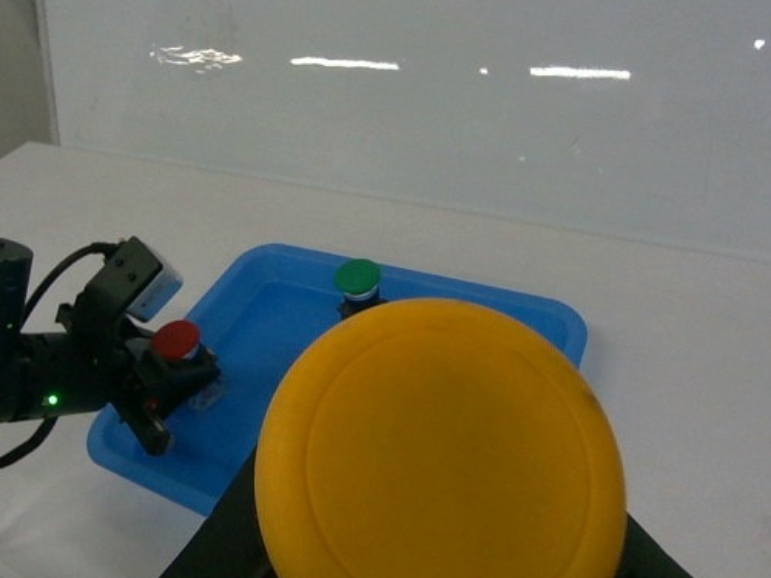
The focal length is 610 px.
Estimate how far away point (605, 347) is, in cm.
48.5
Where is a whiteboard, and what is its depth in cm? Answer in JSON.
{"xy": [585, 56], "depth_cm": 55.8}
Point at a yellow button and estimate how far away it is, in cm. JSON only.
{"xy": [441, 480], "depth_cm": 6.3}
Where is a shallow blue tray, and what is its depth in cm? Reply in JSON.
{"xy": [273, 302], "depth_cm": 59.1}
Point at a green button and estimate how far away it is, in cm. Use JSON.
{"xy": [358, 278], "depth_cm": 48.0}
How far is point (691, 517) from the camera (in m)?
0.379
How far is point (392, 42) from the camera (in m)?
0.647
